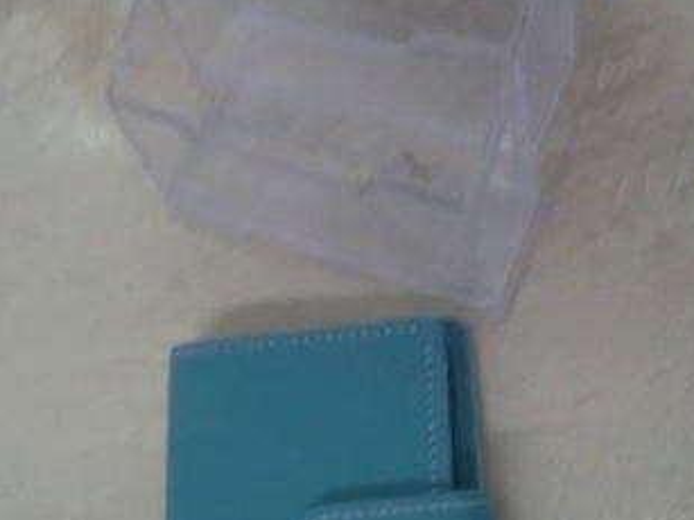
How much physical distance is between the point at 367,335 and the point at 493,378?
0.108ft

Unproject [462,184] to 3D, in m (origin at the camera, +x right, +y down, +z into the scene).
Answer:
(0.030, -0.020, 0.232)

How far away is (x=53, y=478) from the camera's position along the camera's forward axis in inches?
10.21

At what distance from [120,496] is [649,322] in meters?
0.148

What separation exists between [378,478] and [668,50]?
12.7cm

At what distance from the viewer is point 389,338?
0.213m

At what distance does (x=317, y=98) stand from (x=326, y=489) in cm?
11.0

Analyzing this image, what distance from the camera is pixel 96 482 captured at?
253 millimetres

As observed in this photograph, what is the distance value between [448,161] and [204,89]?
8.4 cm

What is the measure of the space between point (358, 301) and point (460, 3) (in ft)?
0.291

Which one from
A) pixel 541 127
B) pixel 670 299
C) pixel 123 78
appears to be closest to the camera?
pixel 670 299

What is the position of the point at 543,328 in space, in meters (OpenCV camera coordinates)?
(0.048, 0.017, 0.216)

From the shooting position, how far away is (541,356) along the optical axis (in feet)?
0.704

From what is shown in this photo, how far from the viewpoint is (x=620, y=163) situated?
0.218 m

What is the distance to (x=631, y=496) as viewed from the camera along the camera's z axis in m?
0.200

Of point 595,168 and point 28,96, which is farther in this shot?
point 28,96

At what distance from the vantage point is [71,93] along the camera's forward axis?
293 millimetres

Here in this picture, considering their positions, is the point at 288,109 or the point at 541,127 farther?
the point at 288,109

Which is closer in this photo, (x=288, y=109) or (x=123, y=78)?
(x=288, y=109)

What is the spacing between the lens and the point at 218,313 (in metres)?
0.252

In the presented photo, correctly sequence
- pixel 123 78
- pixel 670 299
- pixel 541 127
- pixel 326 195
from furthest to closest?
pixel 123 78 > pixel 326 195 > pixel 541 127 > pixel 670 299

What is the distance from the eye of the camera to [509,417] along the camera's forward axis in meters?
0.214

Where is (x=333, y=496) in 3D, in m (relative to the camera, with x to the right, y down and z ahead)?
(-0.003, 0.054, 0.207)
